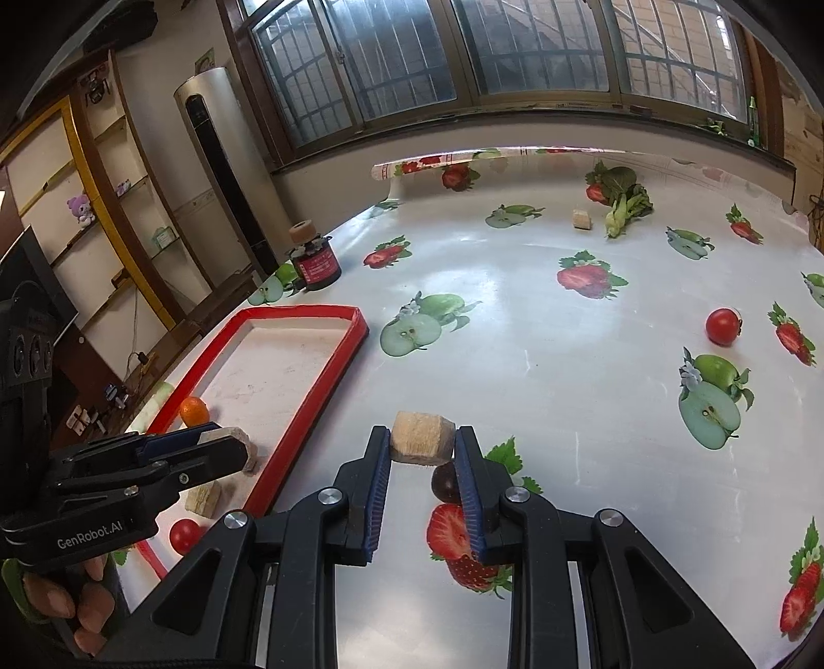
Q: How wide is the green fruit located at <407, 333>, for grasping purposes? Roughly is fine.
A: about 57 millimetres
Q: Depth-wise, which is further back, the red tomato located at <184, 532> or the green fruit located at <407, 333>?
A: the green fruit
Q: If you measured straight from the green fruit located at <407, 333> to the red tomato located at <184, 532> with a ruler, what would you get? Roughly is fine.
A: about 264 millimetres
